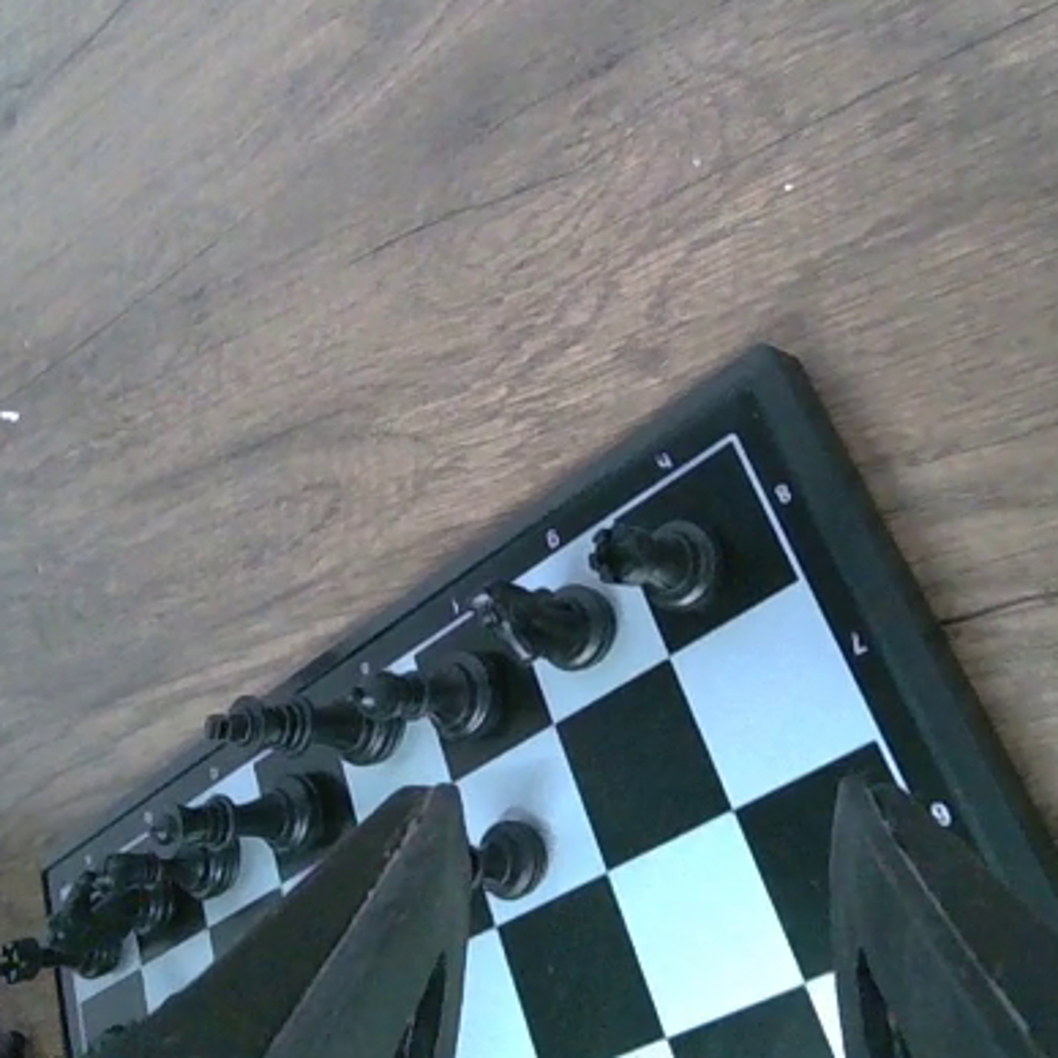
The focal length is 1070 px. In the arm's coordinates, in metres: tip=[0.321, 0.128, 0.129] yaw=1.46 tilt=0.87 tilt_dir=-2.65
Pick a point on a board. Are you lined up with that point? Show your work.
Board: at (655, 983)
Spot straight below the gripper: (987, 793)
Gap right in the image ≈ -0.065 m
Gap up in the image ≈ -0.037 m
Image right, in the arm's axes = (cos(yaw), sin(yaw)) = (cos(1.46), sin(1.46)) = (0.111, 0.994)
Image up, in the arm's axes = (-sin(yaw), cos(yaw)) = (-0.994, 0.111)
Move = gap right × image right + gap up × image up = -0.065 × (0.111, 0.994) + (-0.037) × (-0.994, 0.111) = (0.030, -0.069) m
Target = tip + move = (0.321, 0.128) + (0.030, -0.069) = (0.351, 0.059) m
Length of the move = √(0.030² + (-0.069)²) = 0.075 m
Lined up (within 0.02 m)? 0.075 ≥ 0.02, so no
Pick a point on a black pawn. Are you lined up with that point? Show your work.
Black pawn: at (565, 628)
Spot straight below the gripper: (987, 793)
Gap right in the image ≈ -0.077 m
Gap up in the image ≈ 0.030 m
Image right, in the arm's axes = (cos(yaw), sin(yaw)) = (cos(1.46), sin(1.46)) = (0.111, 0.994)
Image up, in the arm's axes = (-sin(yaw), cos(yaw)) = (-0.994, 0.111)
Move = gap right × image right + gap up × image up = -0.077 × (0.111, 0.994) + 0.030 × (-0.994, 0.111) = (-0.038, -0.073) m
Target = tip + move = (0.321, 0.128) + (-0.038, -0.073) = (0.283, 0.055) m
Length of the move = √((-0.038)² + (-0.073)²) = 0.082 m
Lined up (within 0.02 m)? 0.082 ≥ 0.02, so no
